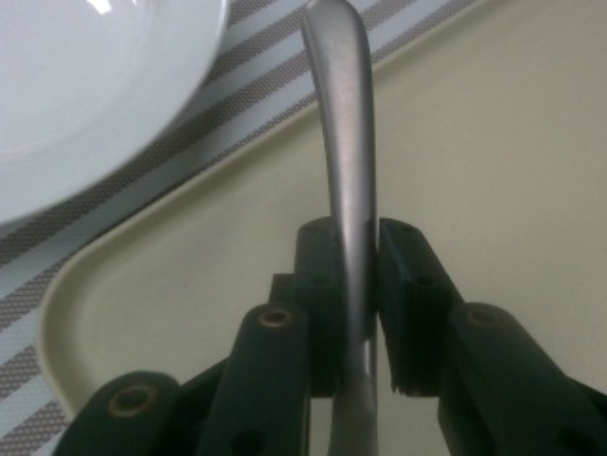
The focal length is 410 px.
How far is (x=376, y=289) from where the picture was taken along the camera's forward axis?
97 mm

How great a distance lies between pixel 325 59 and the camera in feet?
0.321

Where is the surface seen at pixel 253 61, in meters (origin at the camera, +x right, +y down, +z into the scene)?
(-0.025, -0.082, 0.204)

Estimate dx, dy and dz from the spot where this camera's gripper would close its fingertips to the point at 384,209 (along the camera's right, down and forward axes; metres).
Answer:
(0.022, -0.015, 0.068)

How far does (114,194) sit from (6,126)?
57 millimetres

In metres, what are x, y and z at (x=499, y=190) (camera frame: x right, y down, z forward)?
(0.091, -0.017, 0.187)

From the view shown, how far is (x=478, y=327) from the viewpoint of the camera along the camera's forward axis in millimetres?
68

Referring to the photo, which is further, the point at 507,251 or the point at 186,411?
the point at 507,251

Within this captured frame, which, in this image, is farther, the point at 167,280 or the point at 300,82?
the point at 300,82

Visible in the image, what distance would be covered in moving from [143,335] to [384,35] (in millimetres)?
184

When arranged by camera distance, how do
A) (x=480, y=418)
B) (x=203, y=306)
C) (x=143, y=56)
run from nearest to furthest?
(x=480, y=418) → (x=203, y=306) → (x=143, y=56)

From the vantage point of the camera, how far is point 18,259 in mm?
170

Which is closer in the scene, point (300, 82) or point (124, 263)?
point (124, 263)

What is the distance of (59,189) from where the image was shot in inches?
5.72

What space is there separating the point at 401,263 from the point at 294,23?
17.3cm

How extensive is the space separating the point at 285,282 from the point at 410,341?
1.12 inches

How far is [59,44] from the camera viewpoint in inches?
7.77

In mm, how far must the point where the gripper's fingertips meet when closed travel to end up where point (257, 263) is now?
67

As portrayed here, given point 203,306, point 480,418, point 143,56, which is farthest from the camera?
point 143,56

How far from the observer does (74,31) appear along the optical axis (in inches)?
7.86

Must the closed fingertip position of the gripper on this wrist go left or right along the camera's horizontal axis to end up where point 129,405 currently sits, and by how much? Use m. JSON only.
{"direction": "left", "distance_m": 0.038}

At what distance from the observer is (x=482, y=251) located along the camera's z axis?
17.8cm

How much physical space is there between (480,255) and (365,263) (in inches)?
4.06

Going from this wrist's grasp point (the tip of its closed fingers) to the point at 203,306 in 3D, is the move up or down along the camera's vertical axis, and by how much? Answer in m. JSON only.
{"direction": "down", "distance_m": 0.024}

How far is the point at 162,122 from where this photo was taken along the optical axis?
0.502 ft

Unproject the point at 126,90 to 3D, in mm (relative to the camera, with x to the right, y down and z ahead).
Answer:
(-76, -59, 178)

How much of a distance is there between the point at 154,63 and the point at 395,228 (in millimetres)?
135
